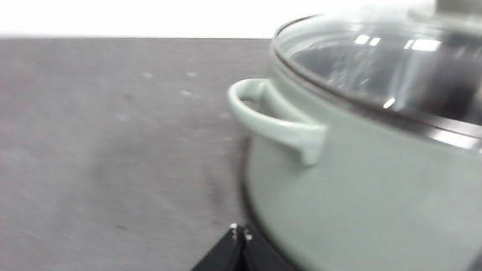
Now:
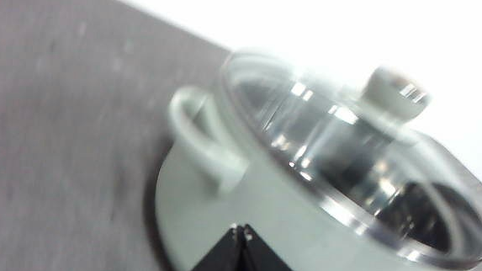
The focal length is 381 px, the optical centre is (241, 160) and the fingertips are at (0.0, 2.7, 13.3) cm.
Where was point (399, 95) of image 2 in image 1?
out of view
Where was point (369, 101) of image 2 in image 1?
[446, 11]
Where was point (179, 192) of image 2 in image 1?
[268, 177]
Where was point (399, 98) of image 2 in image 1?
out of view
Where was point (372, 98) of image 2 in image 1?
[448, 6]
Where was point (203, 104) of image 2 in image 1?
[264, 87]
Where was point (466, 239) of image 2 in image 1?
out of view
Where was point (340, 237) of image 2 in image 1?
[464, 165]
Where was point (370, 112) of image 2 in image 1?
[452, 22]
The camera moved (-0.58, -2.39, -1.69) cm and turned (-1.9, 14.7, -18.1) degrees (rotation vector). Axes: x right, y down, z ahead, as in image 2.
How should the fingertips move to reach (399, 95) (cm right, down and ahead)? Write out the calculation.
Same point in image 1: out of view, so can't triangulate
Depth by eye ≈ 26.3 cm
Right of the camera = (x − centre x) × depth ÷ focal length = (399 − 241) × 26.3 ÷ 381 = 10.9 cm
Down from the camera = (y − centre y) × depth ÷ focal length = (95 − 160) × 26.3 ÷ 381 = -4.5 cm
Offset = (right, down, depth) − fingertips = (10.9, -4.5, 26.3) − (0.0, 2.7, 13.3) = (10.9, -7.2, 13.0) cm
Between the fingers? no
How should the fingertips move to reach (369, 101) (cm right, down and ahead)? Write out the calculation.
Same point in image 1: (446, 11)
Lens distortion: small
Corrected for the turn = (446, 11) rotated by (1.9, -14.7, 18.1) degrees = (369, 63)
Disparity in y = 63 − 101 = -38 px
Pixels from centre = 63 − 160 = -97 px
Depth = (focal length × move down − pixels from centre × move ahead) ÷ disparity = (381 × (-2.39) − (-97) × (-1.69)) ÷ (-38) = (-910.59 − 163.93) ÷ (-38) = -1074.52 ÷ (-38) = 28.3 cm
Right of the camera = (x − centre x) × depth ÷ focal length = (369 − 241) × 28.3 ÷ 381 = 9.5 cm
Down from the camera = (y − centre y) × depth ÷ focal length = (101 − 160) × 28.3 ÷ 381 = -4.4 cm
Offset = (right, down, depth) − fingertips = (9.5, -4.4, 28.3) − (0.0, 2.7, 13.3) = (9.5, -7.1, 15.0) cm
Between the fingers? no
